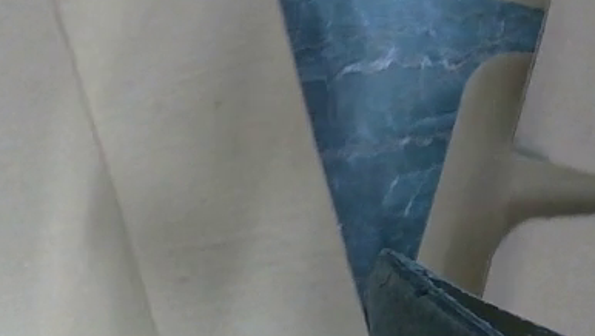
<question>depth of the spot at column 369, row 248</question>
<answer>18.9 cm</answer>
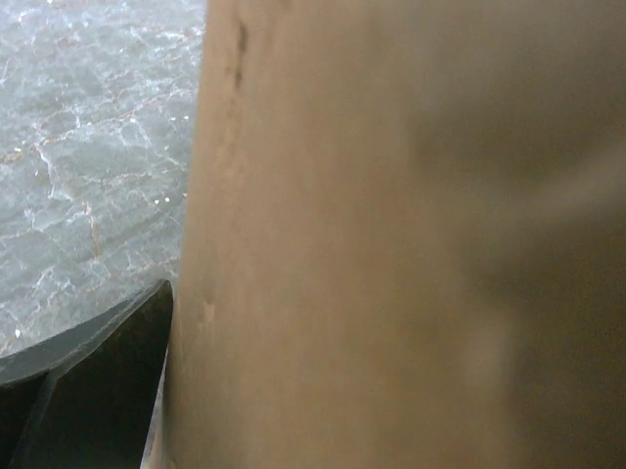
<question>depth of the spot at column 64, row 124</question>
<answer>28.5 cm</answer>
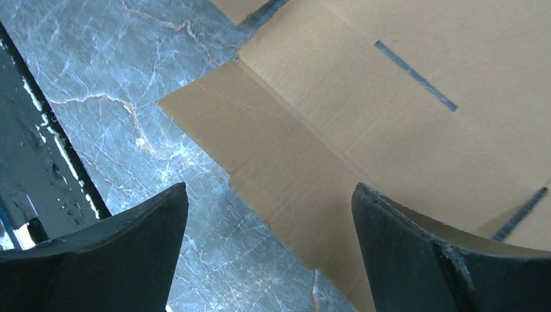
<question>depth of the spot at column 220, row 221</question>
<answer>18.2 cm</answer>
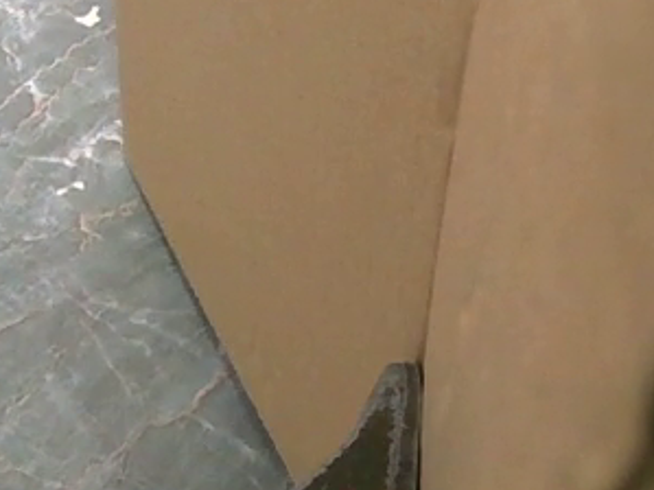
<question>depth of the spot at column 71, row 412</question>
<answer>29.0 cm</answer>
